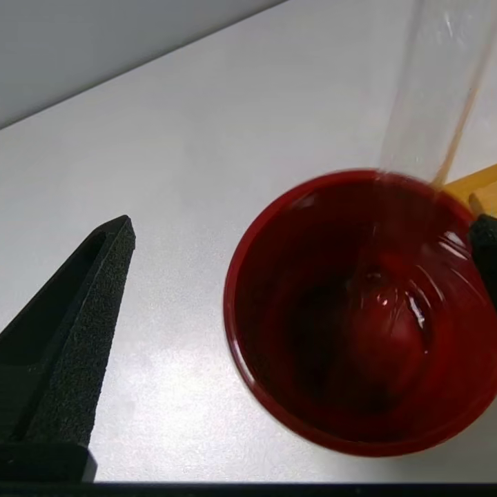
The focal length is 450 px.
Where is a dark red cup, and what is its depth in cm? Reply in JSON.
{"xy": [394, 356], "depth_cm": 17.9}
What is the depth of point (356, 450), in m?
0.118
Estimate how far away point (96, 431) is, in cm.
22.6
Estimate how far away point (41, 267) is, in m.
0.260
